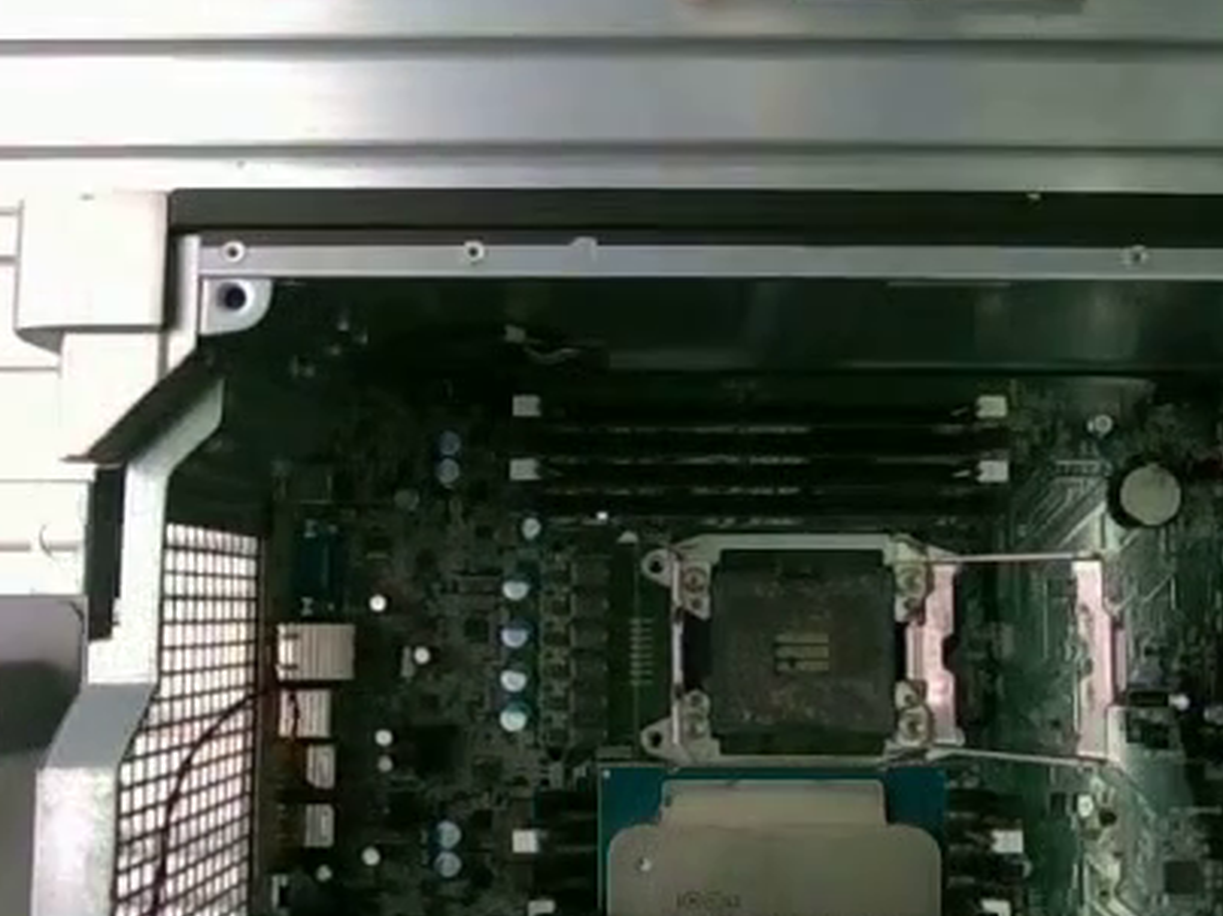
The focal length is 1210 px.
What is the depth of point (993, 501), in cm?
39.3
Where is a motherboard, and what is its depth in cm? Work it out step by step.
Pixel: (772, 605)
Endpoints: (280, 761), (1221, 761)
Apparent span = 1221 - 280 = 941 px
Physical span ≈ 29.8 cm
Distance from the camera = focal length * physical span / apparent span = 1210 * 29.8 / 941 = 38.3 cm
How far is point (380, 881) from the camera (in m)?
0.38
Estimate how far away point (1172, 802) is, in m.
0.39
